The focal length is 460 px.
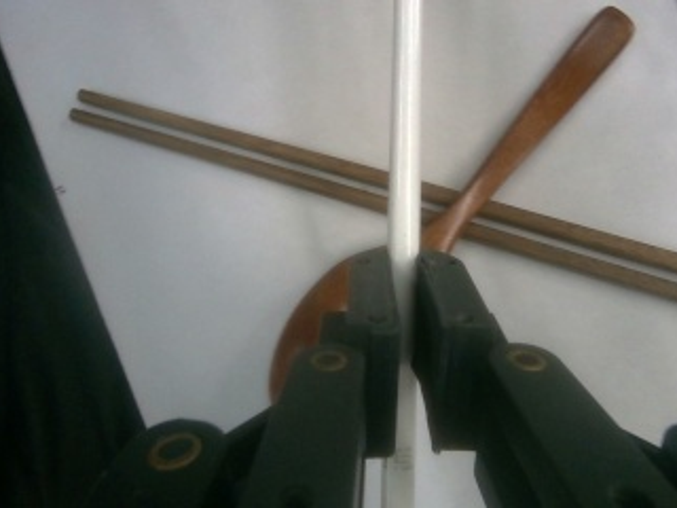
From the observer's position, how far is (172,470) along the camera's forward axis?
5.1cm

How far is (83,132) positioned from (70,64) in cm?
2.5

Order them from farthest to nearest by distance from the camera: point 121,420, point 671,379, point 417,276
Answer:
1. point 121,420
2. point 671,379
3. point 417,276

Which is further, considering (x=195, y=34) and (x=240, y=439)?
(x=195, y=34)

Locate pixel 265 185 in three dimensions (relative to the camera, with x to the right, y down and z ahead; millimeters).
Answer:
(-25, -24, 162)

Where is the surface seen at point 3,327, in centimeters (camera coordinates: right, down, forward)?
(-13.2, 2.9, 18.8)

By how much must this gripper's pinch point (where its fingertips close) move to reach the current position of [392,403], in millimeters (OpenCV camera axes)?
(-6, 16, -43)

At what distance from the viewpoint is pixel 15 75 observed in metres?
0.16

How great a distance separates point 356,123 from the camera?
0.16 metres

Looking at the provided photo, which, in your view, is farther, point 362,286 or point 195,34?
point 195,34

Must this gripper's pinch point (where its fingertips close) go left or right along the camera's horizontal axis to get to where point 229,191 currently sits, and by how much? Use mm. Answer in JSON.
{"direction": "left", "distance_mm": 52}

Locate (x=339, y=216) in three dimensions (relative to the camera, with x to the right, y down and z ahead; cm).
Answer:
(0.1, -1.3, 16.2)

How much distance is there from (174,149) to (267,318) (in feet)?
0.22

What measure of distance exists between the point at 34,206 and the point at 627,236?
0.23 m

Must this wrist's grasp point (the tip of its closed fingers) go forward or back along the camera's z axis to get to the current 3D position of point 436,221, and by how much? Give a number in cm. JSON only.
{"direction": "forward", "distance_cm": 3.9}

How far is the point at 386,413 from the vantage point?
69 mm

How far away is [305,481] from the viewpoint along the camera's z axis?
0.05m

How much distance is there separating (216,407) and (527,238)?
0.402ft

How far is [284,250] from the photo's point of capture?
161 millimetres

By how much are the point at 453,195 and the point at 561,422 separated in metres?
0.12

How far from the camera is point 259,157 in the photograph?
0.533ft

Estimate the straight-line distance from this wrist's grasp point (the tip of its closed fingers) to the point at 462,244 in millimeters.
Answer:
59

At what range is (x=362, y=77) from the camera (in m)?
0.17

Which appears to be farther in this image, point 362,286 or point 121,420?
point 121,420

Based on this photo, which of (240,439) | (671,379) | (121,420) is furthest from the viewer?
(121,420)

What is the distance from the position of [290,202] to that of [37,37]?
0.11 metres

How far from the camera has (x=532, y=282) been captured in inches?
6.35
